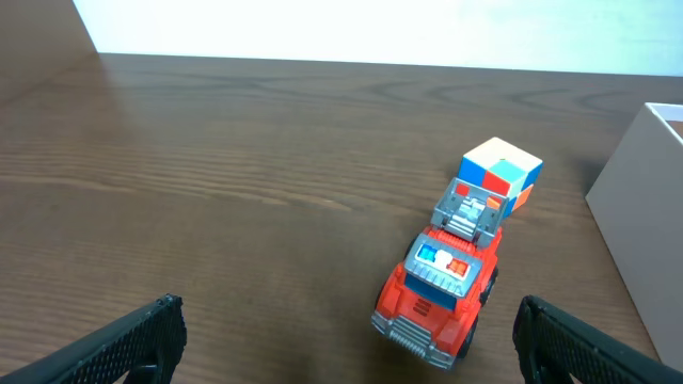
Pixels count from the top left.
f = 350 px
**Question:** How far into the scene is pixel x=149, y=322, counting from the camera?
**Answer:** The camera sees pixel x=149, y=322 at a depth of 80 mm.

**Question:** Say whether pixel x=141, y=34 is located less than 400 mm from the camera that shot this.
**Answer:** Nope.

**Question:** Find the distance between pixel x=546, y=128 and pixel x=141, y=34.
**Answer:** The estimated distance from pixel x=141, y=34 to pixel x=546, y=128 is 668 mm.

**Question:** Please tell me the depth of pixel x=600, y=274 as seen from the camera.
**Answer:** Measured from the camera, pixel x=600, y=274 is 273 mm away.

**Question:** As seen in the photo, which lies farther from the camera: pixel x=328, y=339 or pixel x=546, y=128?
**Answer:** From the camera's viewpoint, the farther of pixel x=328, y=339 and pixel x=546, y=128 is pixel x=546, y=128.

**Question:** Between pixel x=554, y=75 and pixel x=149, y=322, what's the distance?
**Answer:** The distance from pixel x=554, y=75 to pixel x=149, y=322 is 637 mm.

**Question:** Which is more close to camera, pixel x=554, y=75 or pixel x=217, y=237?
**Answer:** Between pixel x=554, y=75 and pixel x=217, y=237, the lens is nearest to pixel x=217, y=237.

